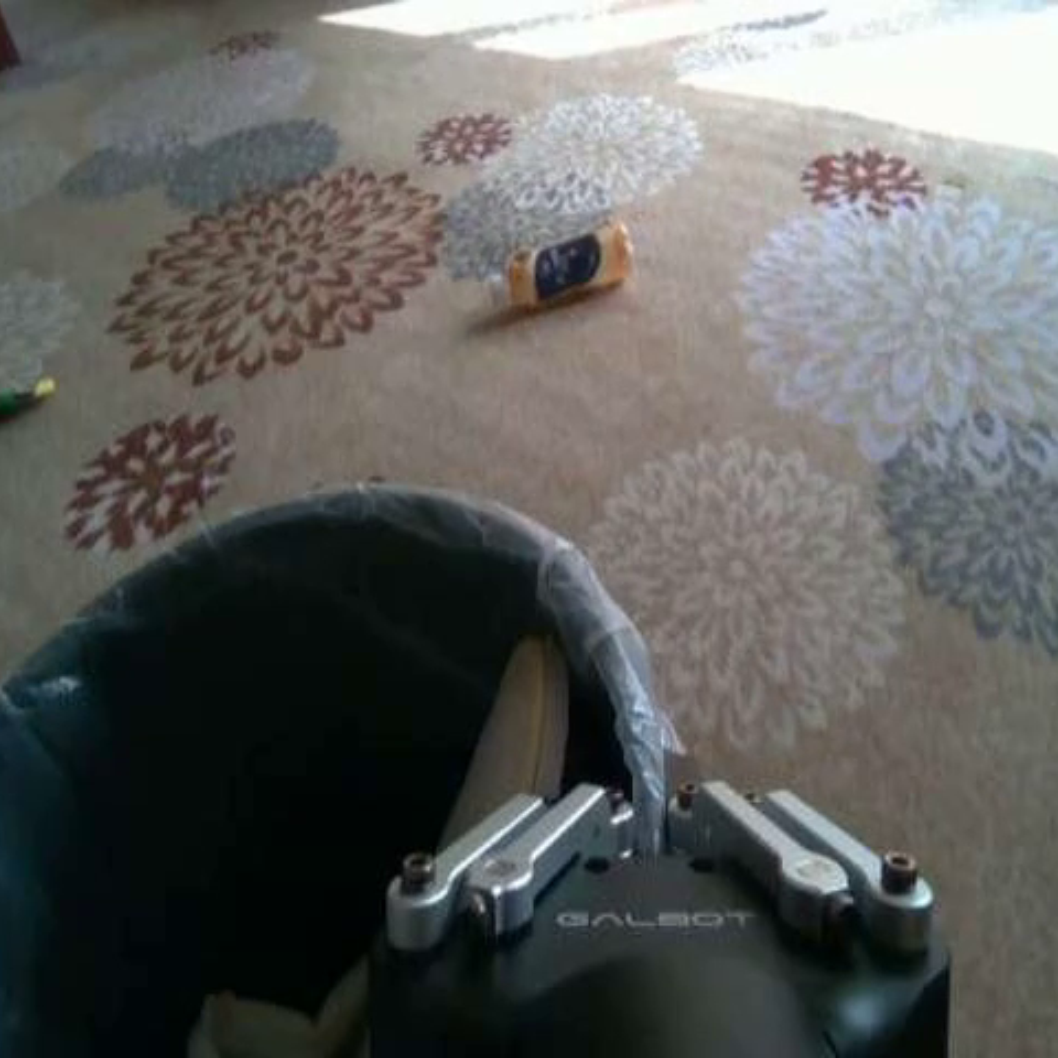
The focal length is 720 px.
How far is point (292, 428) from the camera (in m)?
0.974
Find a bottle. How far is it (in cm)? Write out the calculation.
Pixel: (591, 263)
Edge pixels: (507, 287), (631, 247)
Span in the image = sqrt((631 - 507)^2 + (287 - 247)^2) = 130 px
True span ≈ 19.3 cm
Distance from the camera = focal length * true span / span in the image = 720 * 19.3 / 130 = 106.9 cm
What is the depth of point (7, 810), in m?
0.196
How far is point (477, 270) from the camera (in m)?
1.186
